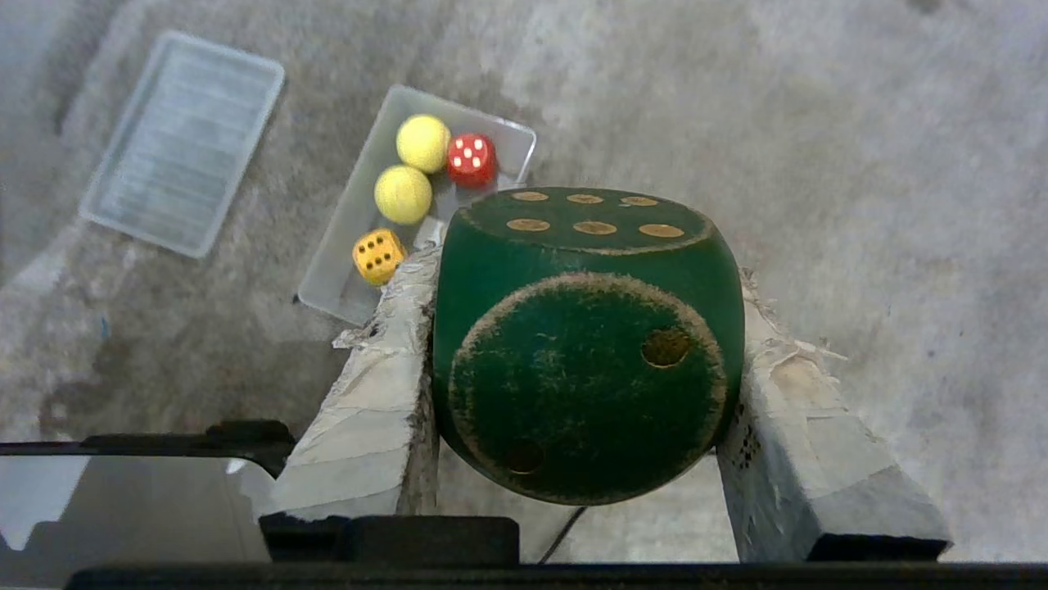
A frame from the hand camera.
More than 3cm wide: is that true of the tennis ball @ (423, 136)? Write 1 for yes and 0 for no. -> 1
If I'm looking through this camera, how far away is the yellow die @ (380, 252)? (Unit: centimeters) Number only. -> 59.4
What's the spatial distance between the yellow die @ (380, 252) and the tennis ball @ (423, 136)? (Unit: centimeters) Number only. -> 14.3
